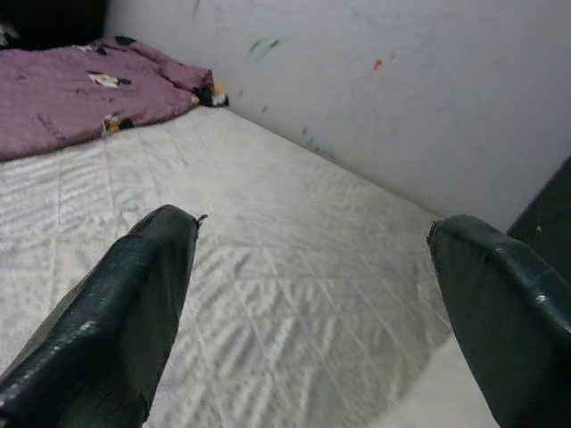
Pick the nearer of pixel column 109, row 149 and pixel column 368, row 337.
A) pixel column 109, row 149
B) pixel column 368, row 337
B
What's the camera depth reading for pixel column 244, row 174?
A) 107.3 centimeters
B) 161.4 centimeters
A
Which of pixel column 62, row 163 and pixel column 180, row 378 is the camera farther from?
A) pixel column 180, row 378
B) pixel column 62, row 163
B
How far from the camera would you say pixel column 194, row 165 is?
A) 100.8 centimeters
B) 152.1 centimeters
A
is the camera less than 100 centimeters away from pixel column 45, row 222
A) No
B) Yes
B
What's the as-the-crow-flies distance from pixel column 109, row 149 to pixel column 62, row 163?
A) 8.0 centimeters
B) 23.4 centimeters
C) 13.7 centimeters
C
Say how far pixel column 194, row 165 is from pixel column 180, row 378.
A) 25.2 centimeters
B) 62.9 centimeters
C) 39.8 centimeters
B
